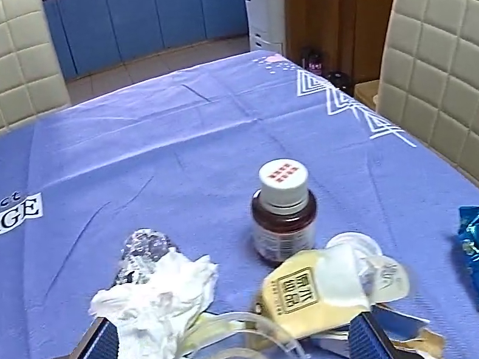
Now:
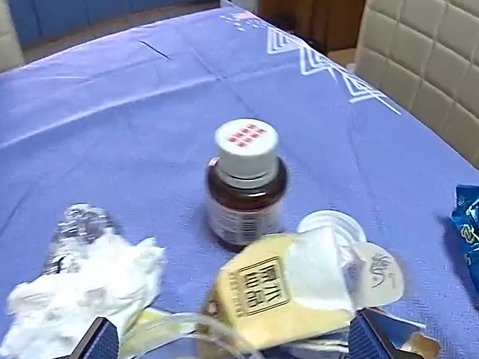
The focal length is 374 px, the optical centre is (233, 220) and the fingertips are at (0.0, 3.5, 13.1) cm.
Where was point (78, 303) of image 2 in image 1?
[151, 304]
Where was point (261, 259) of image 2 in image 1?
[296, 270]
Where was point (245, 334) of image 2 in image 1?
[285, 327]
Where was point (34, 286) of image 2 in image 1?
[111, 293]
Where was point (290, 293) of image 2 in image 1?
[320, 295]
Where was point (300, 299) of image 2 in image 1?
[328, 300]
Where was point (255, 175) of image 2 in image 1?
[291, 204]
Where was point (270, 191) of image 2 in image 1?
[302, 216]
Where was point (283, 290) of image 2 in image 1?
[314, 292]
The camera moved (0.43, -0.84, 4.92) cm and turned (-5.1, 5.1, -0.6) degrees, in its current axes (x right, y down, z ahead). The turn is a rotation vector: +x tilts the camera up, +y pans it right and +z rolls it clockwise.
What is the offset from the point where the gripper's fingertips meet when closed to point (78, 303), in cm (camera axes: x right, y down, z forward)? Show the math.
In image 1: (151, 304)
Lens distortion: too large to triangulate
Depth by eye ≈ 16.1 cm
Right of the camera ≈ -7.3 cm
Down from the camera ≈ 3.9 cm
From the fingertips = (right, down, depth) − fingertips = (-7.3, 3.9, 16.1) − (0.0, 3.5, 13.1) = (-7.3, 0.4, 3.0) cm
Would the fingertips close on that exact spot? no
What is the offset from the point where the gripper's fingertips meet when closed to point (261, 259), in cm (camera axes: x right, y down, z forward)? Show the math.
In image 1: (296, 270)
Lens distortion: small
With the camera's turn undone = (296, 270) rotated by (5.1, -5.1, 0.6) degrees = (261, 237)
Shift in y = 237 − 259 = -22 px
Pixels from centre = 237 − 220 = 17 px
Depth = (focal length × move down − pixels from centre × move ahead) ÷ shift = (374 × (-0.84) − 17 × 4.92) ÷ (-22) = (-314.16 − 83.64) ÷ (-22) = -397.8 ÷ (-22) = 18.1 cm
Right of the camera = (x − centre x) × depth ÷ focal length = (261 − 233) × 18.1 ÷ 374 = 1.4 cm
Down from the camera = (y − centre y) × depth ÷ focal length = (259 − 220) × 18.1 ÷ 374 = 1.9 cm
From the fingertips = (right, down, depth) − fingertips = (1.4, 1.9, 18.1) − (0.0, 3.5, 13.1) = (1.4, -1.6, 5.0) cm
Would the fingertips close on that exact spot? no
